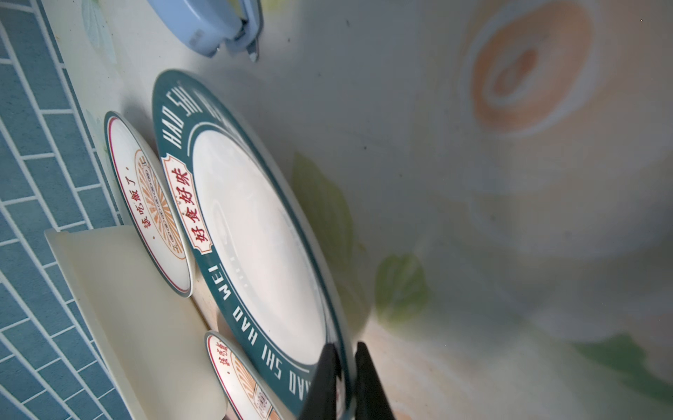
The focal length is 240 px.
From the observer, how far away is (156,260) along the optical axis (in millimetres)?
304

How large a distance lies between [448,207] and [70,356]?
2.810 feet

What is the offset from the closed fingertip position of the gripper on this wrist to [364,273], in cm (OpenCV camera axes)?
(1.1, -2.9, 0.8)

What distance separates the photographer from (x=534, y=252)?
62 mm

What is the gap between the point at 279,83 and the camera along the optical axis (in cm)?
9.8

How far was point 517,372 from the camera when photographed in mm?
75

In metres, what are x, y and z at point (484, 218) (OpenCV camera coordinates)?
(0.040, 0.000, 0.067)

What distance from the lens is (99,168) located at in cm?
45.0

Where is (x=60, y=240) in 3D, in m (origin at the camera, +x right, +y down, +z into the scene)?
(-0.320, 0.022, 0.269)

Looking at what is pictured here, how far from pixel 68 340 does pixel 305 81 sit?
79.5 centimetres

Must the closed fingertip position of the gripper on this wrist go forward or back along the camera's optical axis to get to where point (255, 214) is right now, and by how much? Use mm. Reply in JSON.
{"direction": "forward", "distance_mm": 36}

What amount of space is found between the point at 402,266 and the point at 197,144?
0.127 m

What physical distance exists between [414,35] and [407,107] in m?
0.016

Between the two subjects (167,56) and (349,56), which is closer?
(349,56)

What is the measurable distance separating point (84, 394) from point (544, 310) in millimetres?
967

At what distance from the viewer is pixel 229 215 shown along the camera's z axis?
0.499ft

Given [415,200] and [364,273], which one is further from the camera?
[364,273]

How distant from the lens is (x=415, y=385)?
104 millimetres

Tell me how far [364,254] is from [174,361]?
291 mm

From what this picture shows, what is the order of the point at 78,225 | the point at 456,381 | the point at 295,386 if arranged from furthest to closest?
the point at 78,225
the point at 295,386
the point at 456,381

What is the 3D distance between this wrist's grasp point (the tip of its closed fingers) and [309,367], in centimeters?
5.1

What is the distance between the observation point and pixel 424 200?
76mm

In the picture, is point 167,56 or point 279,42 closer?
point 279,42

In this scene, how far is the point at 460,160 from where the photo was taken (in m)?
0.066

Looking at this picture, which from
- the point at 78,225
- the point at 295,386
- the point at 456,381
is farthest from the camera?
the point at 78,225

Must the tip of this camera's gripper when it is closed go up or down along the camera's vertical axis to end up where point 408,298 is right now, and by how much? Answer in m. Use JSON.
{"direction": "up", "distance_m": 0.022}

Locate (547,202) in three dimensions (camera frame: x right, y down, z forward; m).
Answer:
(0.050, -0.004, 0.057)
